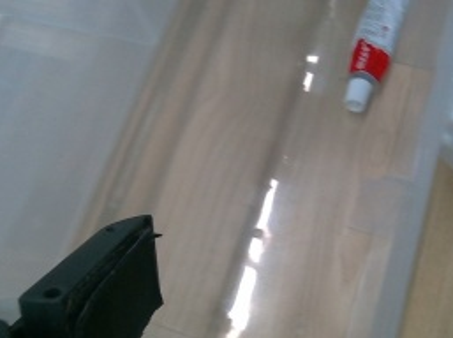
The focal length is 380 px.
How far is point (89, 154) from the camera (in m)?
0.277
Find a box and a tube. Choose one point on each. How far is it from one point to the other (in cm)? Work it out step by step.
Box: at (99, 111), depth ≈ 28.6 cm
Tube: at (378, 27), depth ≈ 25.2 cm
Offset in the image plane ≈ 20.5 cm
Depth offset = 28.6 - 25.2 = 3.4 cm
Distance = sqrt(offset in the image plane^2 + depth offset^2) = sqrt(20.5^2 + 3.4^2) = 20.8 cm
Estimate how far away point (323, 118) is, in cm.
26.1
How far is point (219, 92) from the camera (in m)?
0.277
